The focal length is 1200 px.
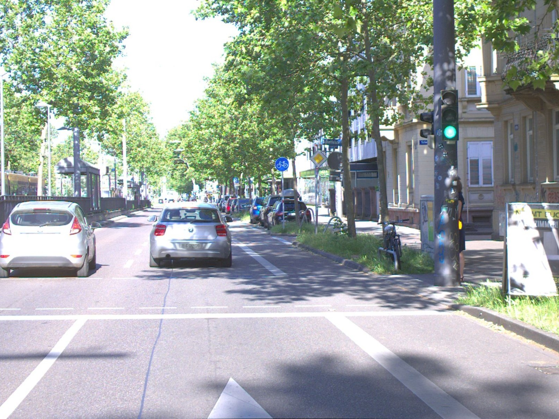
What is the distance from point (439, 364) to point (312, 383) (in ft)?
5.07

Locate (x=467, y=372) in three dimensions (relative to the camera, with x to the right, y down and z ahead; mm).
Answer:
(1634, 1410, 10402)

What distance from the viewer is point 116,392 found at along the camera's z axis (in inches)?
370

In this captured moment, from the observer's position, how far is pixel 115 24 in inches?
2000

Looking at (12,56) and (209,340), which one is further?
(12,56)

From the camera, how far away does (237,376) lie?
403 inches

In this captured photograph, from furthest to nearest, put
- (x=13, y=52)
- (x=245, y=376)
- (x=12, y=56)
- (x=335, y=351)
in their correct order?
(x=12, y=56) > (x=13, y=52) > (x=335, y=351) > (x=245, y=376)

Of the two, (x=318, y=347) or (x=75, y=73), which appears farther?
(x=75, y=73)

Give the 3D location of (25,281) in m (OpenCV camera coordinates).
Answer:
(-4.81, 1.35, 22.70)

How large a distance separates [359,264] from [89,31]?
2533 cm

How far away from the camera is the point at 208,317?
15.3 metres

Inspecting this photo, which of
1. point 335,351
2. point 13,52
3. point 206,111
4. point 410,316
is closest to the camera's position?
point 335,351

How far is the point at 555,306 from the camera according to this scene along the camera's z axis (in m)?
15.0

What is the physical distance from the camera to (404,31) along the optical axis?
30.3 metres

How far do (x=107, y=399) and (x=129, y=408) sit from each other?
20.0 inches

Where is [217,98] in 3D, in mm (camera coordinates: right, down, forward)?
(-3899, -6903, 74913)

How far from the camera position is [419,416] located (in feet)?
27.3

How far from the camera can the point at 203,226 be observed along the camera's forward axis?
2474cm

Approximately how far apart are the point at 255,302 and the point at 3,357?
6.63 metres

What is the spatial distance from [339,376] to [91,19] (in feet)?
129

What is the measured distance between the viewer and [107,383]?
386 inches

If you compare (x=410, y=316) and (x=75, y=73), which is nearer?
(x=410, y=316)

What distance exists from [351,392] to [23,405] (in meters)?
2.49
